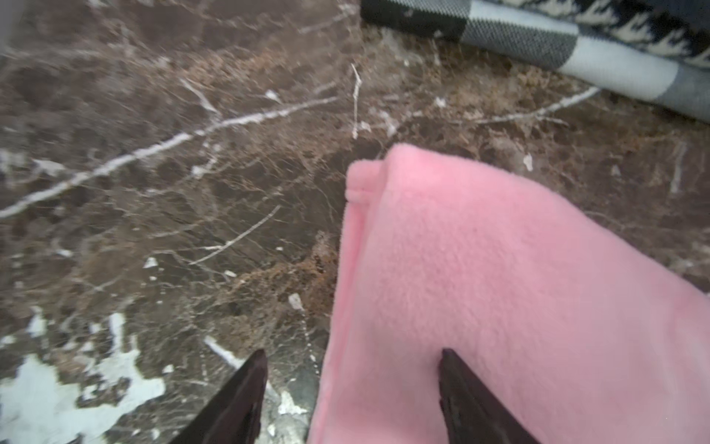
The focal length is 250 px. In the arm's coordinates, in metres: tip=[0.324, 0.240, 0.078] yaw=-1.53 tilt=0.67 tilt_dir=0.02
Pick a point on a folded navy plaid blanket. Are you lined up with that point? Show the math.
Folded navy plaid blanket: at (538, 42)
Going straight down, the gripper lands at: (351, 330)
Offset right in the picture ≈ 0.129 m
Offset up in the picture ≈ 0.183 m
Picture right, in the arm's axes = (cos(yaw), sin(yaw)) = (cos(-1.53), sin(-1.53)) = (0.041, -0.999)
Picture up, in the arm's axes = (-sin(yaw), cos(yaw)) = (0.999, 0.041)
Move = offset right × picture right + offset up × picture up = 0.129 × (0.041, -0.999) + 0.183 × (0.999, 0.041) = (0.188, -0.121) m
Goal = tip + move = (0.324, 0.240) + (0.188, -0.121) = (0.512, 0.119) m
Distance to move = √(0.188² + (-0.121)²) = 0.224 m
Lined up (within 0.02 m)? 0.224 ≥ 0.02, so no
